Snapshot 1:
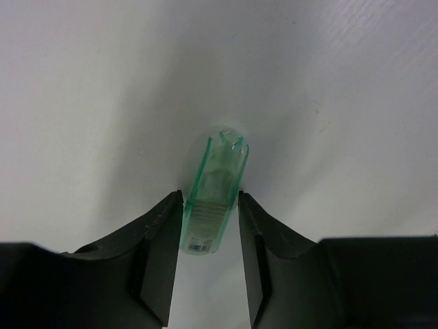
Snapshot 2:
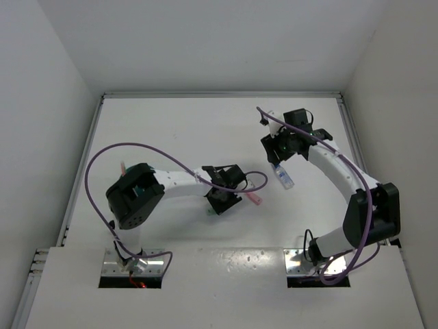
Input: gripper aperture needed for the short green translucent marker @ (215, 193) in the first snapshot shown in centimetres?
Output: Approx. 2.4 cm.
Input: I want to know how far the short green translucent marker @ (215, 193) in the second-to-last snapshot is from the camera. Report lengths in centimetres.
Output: Approx. 13.8 cm.
